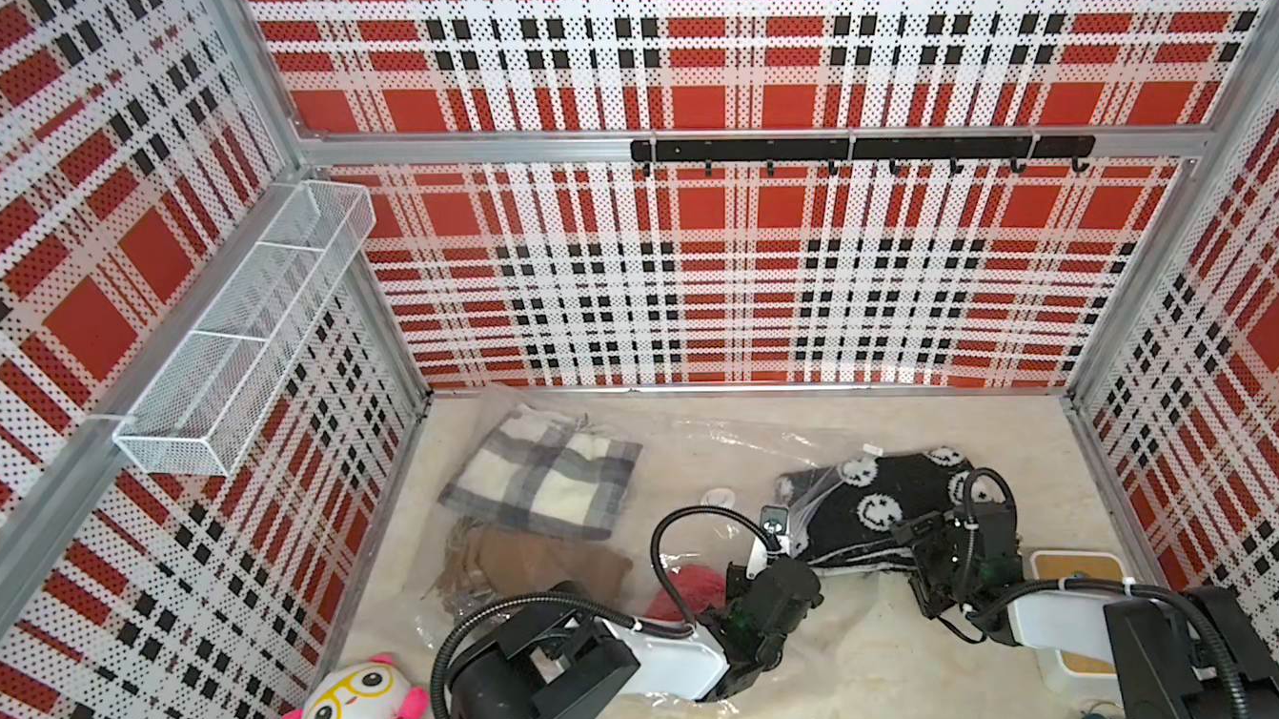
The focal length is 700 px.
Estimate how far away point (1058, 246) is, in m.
1.061
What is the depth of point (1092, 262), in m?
1.076
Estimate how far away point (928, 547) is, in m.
0.885
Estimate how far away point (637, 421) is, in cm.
115.5
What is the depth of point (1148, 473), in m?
1.098
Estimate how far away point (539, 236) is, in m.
1.041
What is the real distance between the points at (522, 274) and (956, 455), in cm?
72.6
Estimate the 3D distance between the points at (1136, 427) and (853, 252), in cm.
54.0
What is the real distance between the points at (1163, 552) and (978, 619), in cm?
52.5
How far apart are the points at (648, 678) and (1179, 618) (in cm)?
42.0
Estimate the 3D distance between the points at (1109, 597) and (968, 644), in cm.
26.2
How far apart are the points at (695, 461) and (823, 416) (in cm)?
24.2
